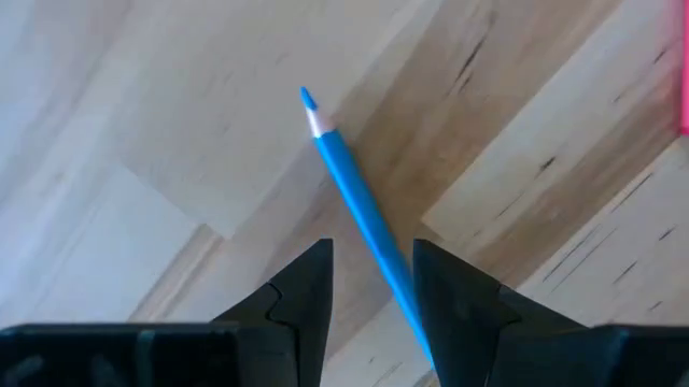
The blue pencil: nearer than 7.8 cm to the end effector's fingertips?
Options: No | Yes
Yes
